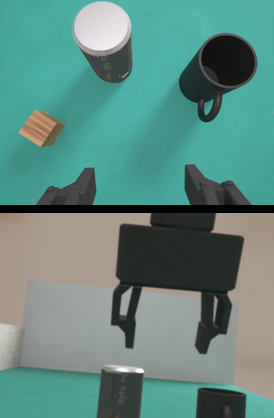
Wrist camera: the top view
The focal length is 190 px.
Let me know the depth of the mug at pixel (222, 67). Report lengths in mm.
Around 295 millimeters.
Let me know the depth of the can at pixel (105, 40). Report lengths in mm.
Around 204 millimeters.
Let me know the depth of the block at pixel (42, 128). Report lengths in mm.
Around 270 millimeters.
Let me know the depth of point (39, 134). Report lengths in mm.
Around 269 millimeters.
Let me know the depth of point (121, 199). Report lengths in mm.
Around 291 millimeters.
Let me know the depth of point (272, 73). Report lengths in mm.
Around 327 millimeters.
